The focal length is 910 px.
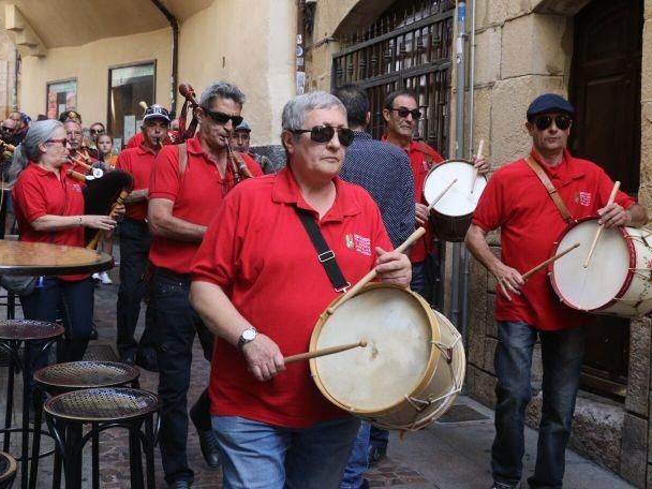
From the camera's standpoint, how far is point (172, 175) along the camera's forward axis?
4.35 metres

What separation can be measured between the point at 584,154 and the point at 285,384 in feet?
11.4

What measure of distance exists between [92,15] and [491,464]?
13402 mm

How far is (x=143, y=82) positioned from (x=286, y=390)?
13244 mm

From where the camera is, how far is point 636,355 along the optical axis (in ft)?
15.3

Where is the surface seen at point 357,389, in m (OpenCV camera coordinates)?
(0.09, 0.42, 2.63)

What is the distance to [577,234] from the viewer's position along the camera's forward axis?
4148mm

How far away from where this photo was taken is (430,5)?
7.45m

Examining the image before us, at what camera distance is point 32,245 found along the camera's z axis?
3942mm

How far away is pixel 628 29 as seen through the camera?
17.4 ft

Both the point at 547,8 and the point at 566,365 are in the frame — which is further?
the point at 547,8

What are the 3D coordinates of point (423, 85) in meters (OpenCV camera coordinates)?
(0.77, -1.27, 7.31)

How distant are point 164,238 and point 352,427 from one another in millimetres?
1857

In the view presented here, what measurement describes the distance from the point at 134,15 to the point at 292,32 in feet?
18.3

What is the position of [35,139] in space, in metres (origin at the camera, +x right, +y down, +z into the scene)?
(-1.69, -0.61, 5.29)

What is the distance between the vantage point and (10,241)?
4.09 meters

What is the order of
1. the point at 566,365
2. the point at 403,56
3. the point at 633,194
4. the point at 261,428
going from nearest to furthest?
the point at 261,428 → the point at 566,365 → the point at 633,194 → the point at 403,56

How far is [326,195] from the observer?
2.97m

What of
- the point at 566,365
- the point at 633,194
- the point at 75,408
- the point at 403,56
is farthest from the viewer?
the point at 403,56

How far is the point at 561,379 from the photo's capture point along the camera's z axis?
4339mm

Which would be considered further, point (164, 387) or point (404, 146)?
point (404, 146)

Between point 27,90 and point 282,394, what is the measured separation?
727 inches

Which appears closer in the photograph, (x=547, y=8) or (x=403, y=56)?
(x=547, y=8)
